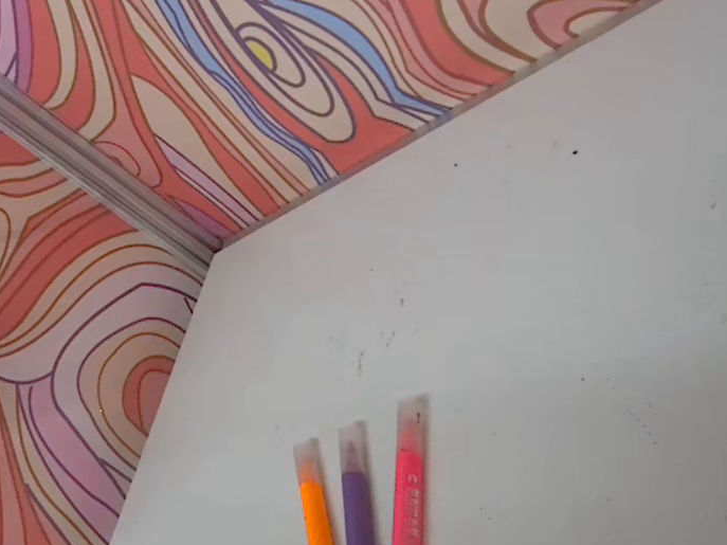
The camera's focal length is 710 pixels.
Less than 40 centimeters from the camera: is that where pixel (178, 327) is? nope
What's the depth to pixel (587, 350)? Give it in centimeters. ~41.0 centimeters
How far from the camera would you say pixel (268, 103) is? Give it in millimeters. ~708 millimeters
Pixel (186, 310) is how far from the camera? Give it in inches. ~34.2 inches
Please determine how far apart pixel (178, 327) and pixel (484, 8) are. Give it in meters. ~0.469 meters
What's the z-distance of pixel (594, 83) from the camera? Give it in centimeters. ~52.8 centimeters
